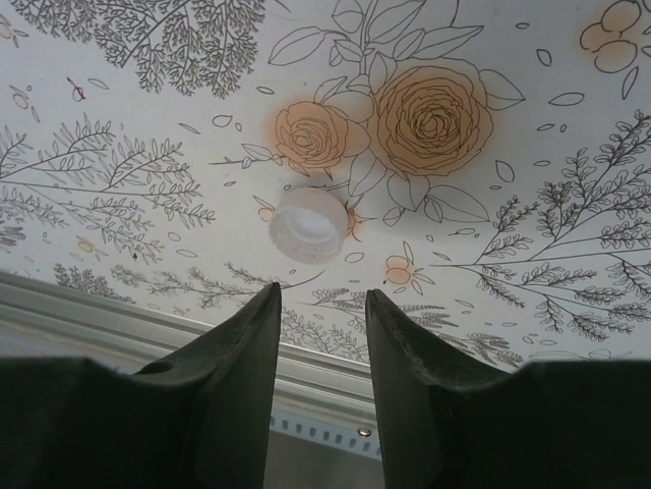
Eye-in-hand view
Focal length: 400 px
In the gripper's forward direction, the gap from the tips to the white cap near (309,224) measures 0.034 m.
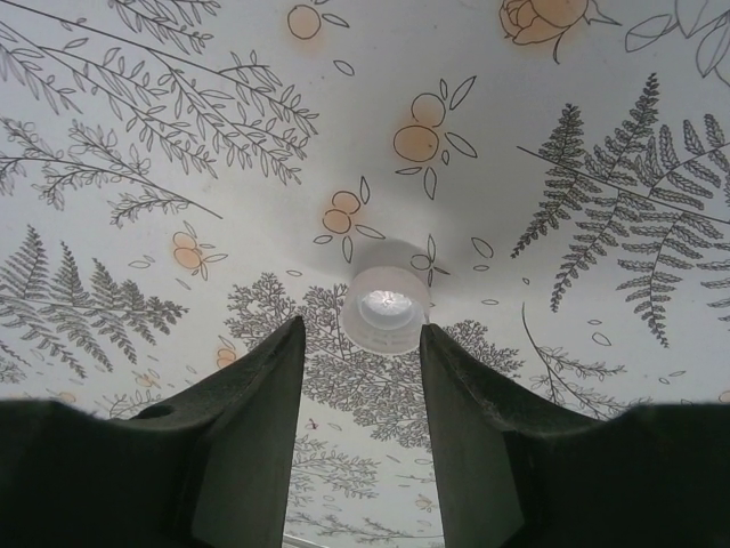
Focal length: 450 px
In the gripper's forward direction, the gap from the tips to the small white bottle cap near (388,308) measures 0.014 m.
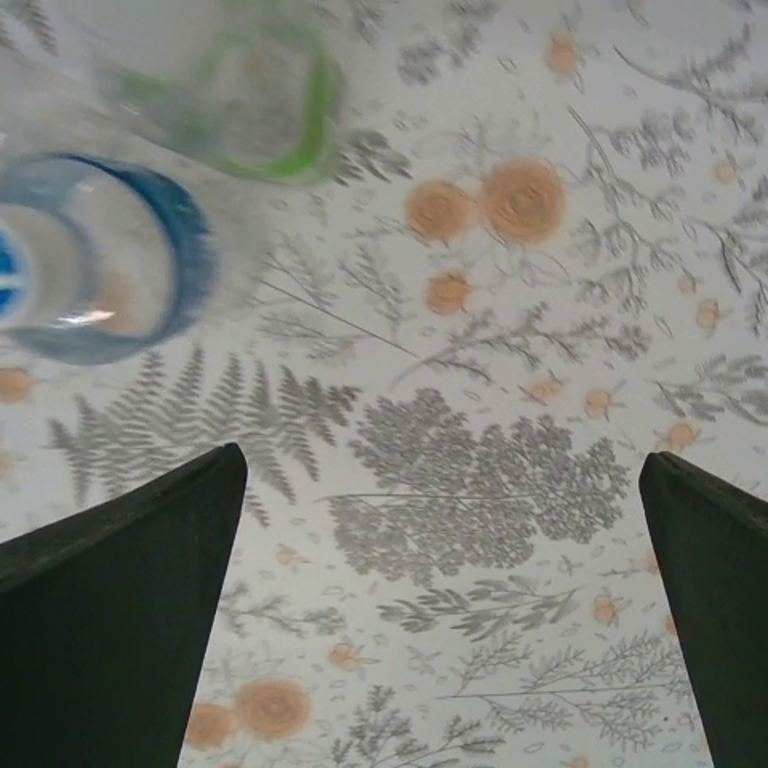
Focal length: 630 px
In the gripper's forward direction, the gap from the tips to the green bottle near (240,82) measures 0.204 m.
